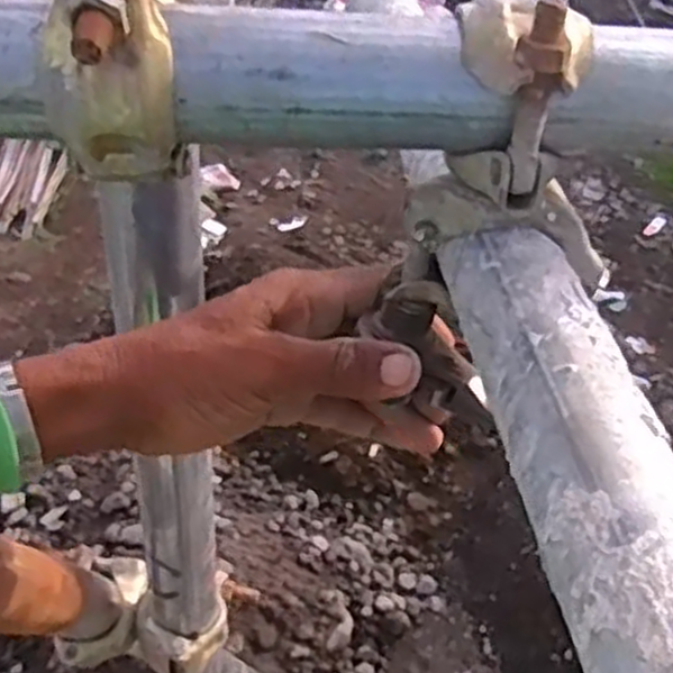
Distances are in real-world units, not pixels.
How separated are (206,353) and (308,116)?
0.11m

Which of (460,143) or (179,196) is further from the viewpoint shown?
(179,196)

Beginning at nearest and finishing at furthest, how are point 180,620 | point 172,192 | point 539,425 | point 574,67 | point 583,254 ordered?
point 539,425
point 574,67
point 583,254
point 172,192
point 180,620

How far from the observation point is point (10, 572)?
432 mm

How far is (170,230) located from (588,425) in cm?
25.5

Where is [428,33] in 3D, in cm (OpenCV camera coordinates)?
(3.4, -10.9, 32.9)

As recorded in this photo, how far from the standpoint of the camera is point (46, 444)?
38.3cm

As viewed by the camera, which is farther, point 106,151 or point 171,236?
point 171,236

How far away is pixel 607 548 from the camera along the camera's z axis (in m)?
0.23

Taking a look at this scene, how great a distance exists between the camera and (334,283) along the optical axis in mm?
422

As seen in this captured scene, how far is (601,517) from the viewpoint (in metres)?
0.23

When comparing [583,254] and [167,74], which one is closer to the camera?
[167,74]

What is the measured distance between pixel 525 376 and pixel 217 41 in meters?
0.16

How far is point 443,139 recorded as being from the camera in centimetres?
33.8

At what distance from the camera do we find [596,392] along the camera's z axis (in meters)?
0.27

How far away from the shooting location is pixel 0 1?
32.8cm

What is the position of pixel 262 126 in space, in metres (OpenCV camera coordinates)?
(-0.026, -0.075, 0.333)

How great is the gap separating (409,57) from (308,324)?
5.20 inches

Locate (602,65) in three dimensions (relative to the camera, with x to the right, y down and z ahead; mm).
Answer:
(98, -99, 328)

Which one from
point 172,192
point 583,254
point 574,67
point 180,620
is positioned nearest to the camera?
point 574,67

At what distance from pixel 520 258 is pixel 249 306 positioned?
0.12m

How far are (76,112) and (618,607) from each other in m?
0.24

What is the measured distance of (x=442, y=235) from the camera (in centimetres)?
37.8
